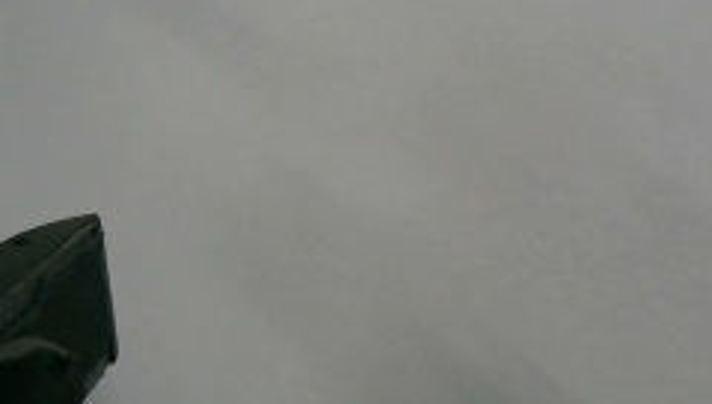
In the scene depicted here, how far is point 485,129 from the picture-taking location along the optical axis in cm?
19.8

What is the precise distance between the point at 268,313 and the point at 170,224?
42 millimetres

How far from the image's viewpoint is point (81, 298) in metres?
0.080

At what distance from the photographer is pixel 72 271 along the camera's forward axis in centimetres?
7.9

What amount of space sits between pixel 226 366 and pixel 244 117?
3.13 inches

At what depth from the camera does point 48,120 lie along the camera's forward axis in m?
0.215

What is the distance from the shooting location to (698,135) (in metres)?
0.190

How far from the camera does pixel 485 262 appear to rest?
7.03 inches

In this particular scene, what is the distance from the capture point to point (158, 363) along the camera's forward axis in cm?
17.5

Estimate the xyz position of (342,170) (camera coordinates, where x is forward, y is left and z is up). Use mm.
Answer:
(196, 4, 9)

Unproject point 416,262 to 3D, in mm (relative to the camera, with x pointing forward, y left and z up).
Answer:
(180, -17, -17)

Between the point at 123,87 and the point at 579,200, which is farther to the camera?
the point at 123,87

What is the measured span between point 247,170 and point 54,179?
6.2 centimetres

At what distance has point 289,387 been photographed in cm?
16.8

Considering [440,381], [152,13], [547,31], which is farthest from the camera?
[152,13]

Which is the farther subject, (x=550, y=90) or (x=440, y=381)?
(x=550, y=90)

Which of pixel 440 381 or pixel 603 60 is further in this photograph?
pixel 603 60

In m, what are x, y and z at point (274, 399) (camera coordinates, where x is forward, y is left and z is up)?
(0.167, 0.021, -0.051)

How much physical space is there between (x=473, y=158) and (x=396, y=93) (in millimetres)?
34

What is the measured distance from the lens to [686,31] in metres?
0.208

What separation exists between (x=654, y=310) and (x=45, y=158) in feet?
0.615

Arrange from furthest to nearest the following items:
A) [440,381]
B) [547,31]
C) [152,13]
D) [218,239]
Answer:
1. [152,13]
2. [547,31]
3. [218,239]
4. [440,381]

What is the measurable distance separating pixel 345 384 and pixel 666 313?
3.39 inches
